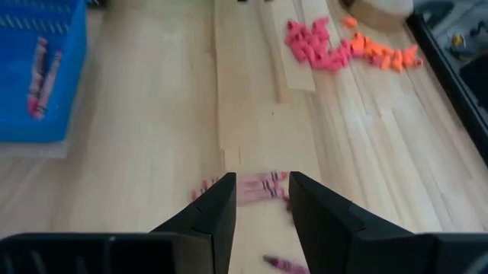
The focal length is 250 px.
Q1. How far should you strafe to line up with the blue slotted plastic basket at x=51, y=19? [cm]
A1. 20.6 centimetres left

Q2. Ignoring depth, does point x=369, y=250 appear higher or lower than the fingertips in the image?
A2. lower

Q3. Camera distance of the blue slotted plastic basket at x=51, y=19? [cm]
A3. about 24.9 centimetres

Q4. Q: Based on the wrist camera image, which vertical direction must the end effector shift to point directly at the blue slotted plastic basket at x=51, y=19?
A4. up

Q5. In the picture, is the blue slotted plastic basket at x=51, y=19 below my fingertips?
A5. no

